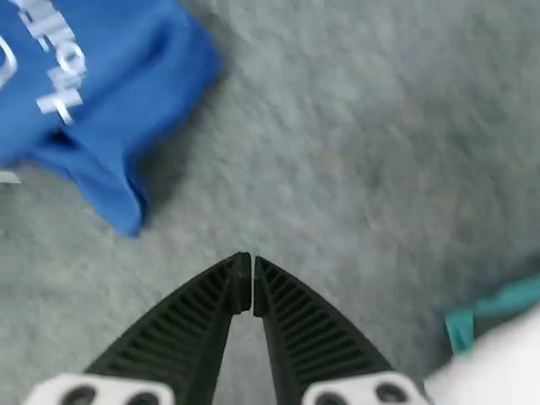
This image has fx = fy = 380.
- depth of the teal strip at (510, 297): 22.1 centimeters.
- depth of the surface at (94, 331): 22.1 centimeters.
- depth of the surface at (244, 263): 12.7 centimeters.
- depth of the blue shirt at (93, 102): 18.1 centimeters.
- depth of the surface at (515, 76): 21.0 centimeters.
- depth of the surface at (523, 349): 17.9 centimeters.
